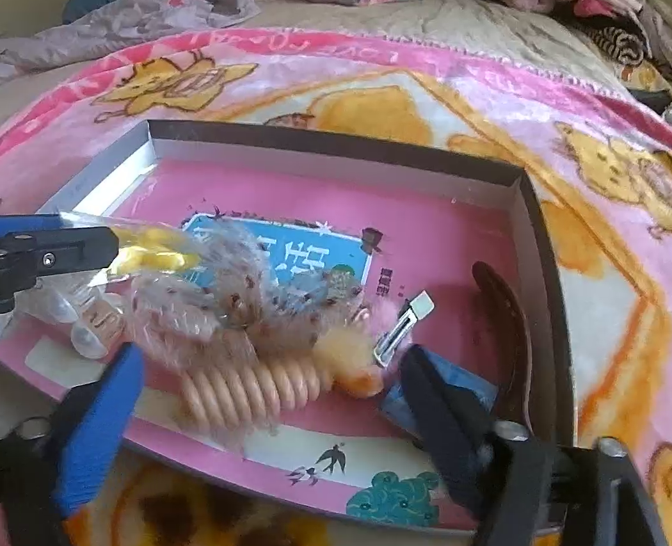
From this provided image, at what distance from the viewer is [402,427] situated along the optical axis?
0.155m

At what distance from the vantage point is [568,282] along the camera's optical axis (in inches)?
8.76

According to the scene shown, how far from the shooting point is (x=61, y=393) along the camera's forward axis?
15.4 centimetres

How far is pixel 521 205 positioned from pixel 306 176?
15.6 centimetres

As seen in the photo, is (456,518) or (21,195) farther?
(21,195)

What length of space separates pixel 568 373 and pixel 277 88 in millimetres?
402

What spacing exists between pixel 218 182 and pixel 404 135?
17.4 cm

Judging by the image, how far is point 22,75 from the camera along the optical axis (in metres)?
0.655

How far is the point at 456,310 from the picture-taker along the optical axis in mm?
208

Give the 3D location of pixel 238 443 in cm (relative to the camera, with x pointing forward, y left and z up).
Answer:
(15.2, 3.9, -7.3)

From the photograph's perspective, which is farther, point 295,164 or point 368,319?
point 295,164

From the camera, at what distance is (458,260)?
0.234m

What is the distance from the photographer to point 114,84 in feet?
1.478

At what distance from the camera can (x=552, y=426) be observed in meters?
0.135

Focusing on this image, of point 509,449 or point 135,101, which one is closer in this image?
point 509,449

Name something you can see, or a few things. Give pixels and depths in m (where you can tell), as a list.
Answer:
- small blue case (475, 381)
- box (540, 275): 0.195 m
- silver clip (402, 326): 0.166 m
- floral scrunchie (210, 301): 0.171 m
- bag (146, 255): 0.173 m
- peach spiral hair tie (249, 390)

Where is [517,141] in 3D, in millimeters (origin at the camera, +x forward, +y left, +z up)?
(349, -186, 125)

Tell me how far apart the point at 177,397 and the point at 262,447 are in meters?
0.046
